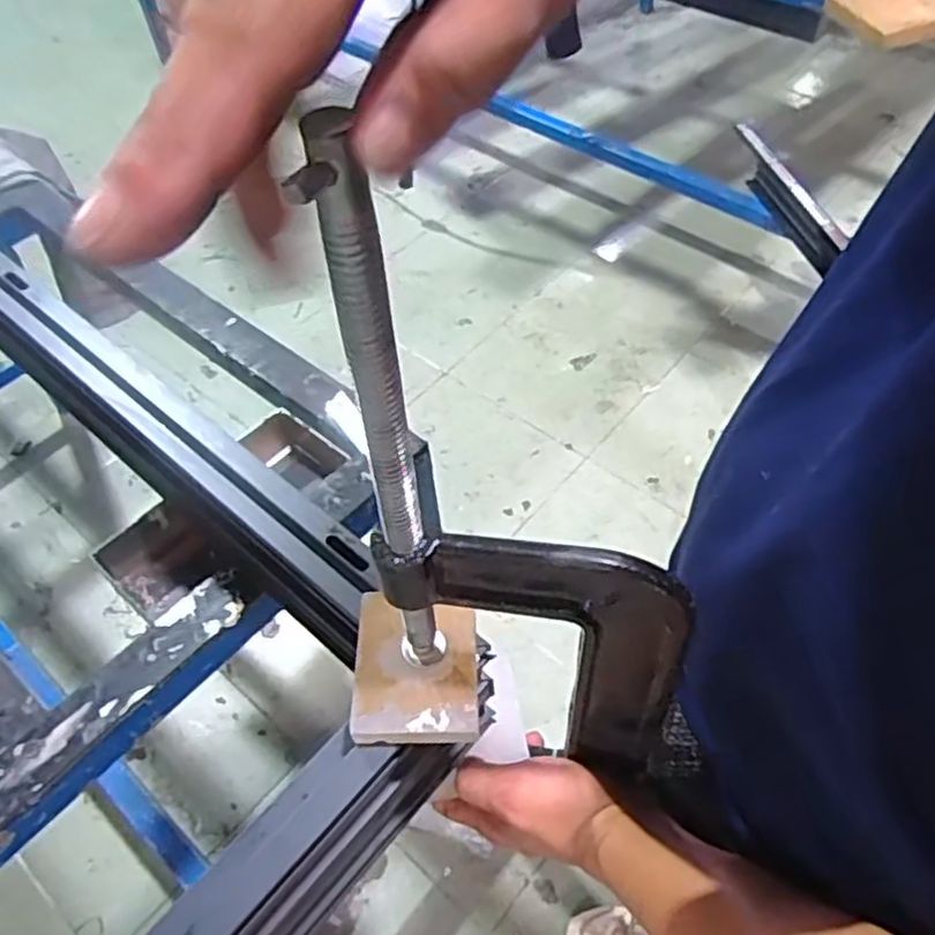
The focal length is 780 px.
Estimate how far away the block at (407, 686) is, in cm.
39.4
